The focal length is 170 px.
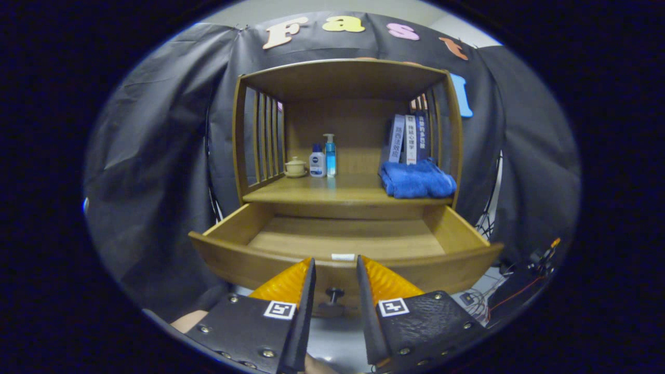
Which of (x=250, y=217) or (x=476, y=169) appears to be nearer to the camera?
(x=250, y=217)

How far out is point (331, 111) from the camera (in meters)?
0.652

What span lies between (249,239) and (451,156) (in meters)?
0.574

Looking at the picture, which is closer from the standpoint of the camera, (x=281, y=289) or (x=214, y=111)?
(x=281, y=289)

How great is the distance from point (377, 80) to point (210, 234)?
24.92 inches

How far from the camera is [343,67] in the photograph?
325mm

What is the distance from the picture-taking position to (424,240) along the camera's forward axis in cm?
39.0

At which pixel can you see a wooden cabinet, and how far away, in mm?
(345, 83), 444 mm

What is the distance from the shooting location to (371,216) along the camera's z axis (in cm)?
51.2

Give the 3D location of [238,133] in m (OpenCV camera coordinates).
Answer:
(-0.255, -0.182, 0.363)

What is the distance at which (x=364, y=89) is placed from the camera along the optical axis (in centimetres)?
50.0

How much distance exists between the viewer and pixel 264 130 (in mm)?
493

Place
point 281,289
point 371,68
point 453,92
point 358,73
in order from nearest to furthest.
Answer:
1. point 281,289
2. point 453,92
3. point 371,68
4. point 358,73

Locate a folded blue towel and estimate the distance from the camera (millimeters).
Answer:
(417, 179), 354 millimeters

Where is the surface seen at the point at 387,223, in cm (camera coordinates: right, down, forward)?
(15.1, 10.2, 48.9)

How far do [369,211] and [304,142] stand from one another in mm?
445

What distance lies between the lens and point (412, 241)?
39.4cm

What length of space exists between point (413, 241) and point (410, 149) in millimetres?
329

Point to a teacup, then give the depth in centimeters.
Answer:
(295, 167), 63.2 centimeters

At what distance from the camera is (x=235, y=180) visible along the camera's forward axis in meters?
0.692
